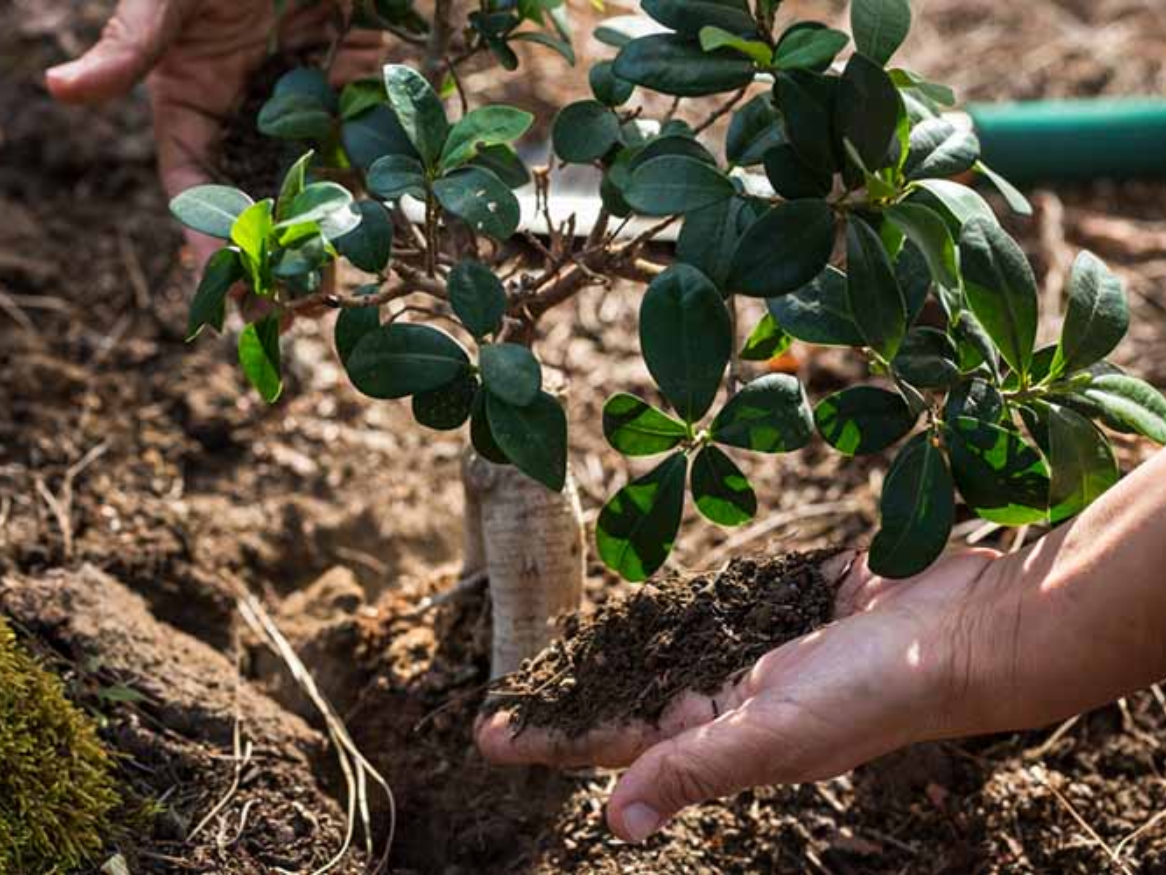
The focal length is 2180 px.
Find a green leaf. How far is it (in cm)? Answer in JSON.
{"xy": [1000, 289], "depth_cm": 58.3}
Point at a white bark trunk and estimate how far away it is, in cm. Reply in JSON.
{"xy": [522, 555], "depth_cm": 68.7}
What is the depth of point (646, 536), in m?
0.60
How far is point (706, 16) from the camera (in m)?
0.59
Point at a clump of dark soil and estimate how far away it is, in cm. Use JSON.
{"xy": [667, 644], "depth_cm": 64.0}
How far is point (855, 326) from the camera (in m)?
0.58
